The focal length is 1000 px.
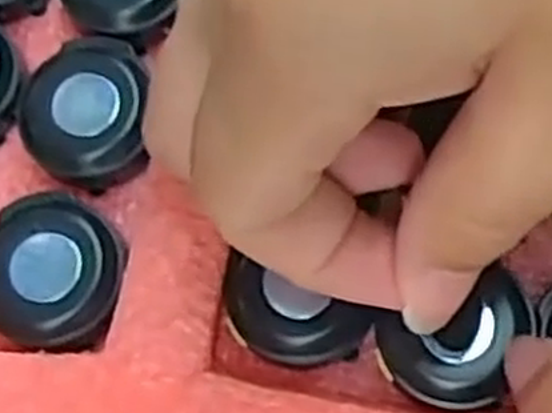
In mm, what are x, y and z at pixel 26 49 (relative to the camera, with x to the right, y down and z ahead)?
(-56, -35, 225)

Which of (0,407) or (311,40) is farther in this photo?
(0,407)

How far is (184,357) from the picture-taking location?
7.49 inches

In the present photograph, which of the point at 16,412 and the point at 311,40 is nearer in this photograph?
the point at 311,40

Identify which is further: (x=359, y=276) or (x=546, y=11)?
(x=359, y=276)

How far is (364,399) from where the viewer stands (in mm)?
198

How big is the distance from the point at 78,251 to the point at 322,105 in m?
0.08

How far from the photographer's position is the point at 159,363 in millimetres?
190

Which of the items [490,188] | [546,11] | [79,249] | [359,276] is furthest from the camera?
[79,249]

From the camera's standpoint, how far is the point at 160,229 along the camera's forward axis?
0.20 metres

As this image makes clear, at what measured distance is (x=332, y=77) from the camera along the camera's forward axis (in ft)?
0.45

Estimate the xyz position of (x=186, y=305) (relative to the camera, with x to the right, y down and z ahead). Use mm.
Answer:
(-17, 19, 192)

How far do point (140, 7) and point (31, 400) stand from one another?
85 mm

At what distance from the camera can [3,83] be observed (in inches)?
8.43

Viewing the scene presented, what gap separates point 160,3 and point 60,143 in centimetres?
3.8

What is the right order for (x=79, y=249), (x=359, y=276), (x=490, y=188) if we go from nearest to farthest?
(x=490, y=188) → (x=359, y=276) → (x=79, y=249)

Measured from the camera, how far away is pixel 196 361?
19.0cm

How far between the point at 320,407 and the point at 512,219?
0.05 metres

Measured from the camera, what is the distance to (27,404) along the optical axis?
18.8 cm

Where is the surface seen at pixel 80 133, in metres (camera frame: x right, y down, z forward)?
(-0.040, -0.015, 0.206)

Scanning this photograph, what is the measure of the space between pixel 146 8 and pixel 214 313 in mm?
69

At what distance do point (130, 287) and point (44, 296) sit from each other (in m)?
0.02

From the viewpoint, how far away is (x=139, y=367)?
19.0 centimetres
